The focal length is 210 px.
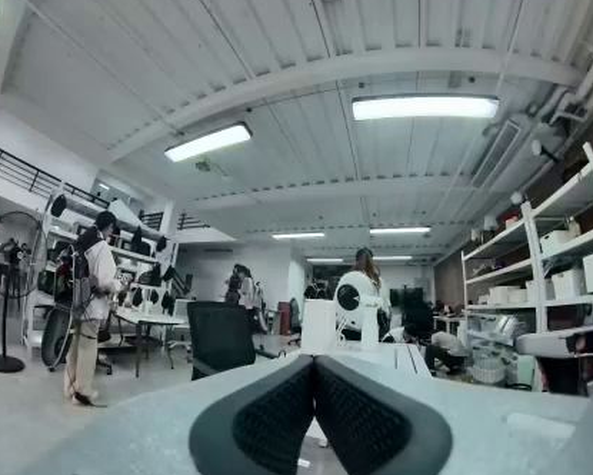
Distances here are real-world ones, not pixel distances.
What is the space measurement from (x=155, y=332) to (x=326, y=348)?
4.11 metres

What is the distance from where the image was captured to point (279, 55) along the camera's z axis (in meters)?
1.57

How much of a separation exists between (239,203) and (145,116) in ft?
7.40

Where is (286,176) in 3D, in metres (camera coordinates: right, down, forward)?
(-0.168, -0.988, 3.456)

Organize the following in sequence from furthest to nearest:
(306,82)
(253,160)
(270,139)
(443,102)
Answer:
(253,160), (270,139), (306,82), (443,102)

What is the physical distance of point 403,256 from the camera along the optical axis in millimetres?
5317

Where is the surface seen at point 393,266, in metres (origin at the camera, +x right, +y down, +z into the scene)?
(2.840, 0.847, 5.895)

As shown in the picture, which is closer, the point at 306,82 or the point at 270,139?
the point at 306,82

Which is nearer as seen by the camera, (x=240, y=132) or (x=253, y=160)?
(x=240, y=132)

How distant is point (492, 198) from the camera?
302.7 cm

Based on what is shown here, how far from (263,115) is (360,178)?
1.75 meters

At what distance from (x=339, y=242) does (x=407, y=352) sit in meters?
4.90

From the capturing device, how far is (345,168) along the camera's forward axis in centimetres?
305.5

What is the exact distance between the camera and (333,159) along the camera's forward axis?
290.7 centimetres

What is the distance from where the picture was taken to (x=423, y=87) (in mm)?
1627

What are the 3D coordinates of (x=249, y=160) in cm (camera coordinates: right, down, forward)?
(-70.8, -113.9, 312.6)

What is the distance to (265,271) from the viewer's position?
20.221 ft

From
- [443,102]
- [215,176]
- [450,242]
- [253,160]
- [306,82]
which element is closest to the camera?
[443,102]

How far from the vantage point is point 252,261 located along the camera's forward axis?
635.3 cm

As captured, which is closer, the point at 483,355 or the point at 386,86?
the point at 386,86

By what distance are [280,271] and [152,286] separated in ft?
11.20

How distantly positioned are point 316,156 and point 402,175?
4.401 ft

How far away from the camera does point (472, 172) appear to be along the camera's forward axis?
103.29 inches
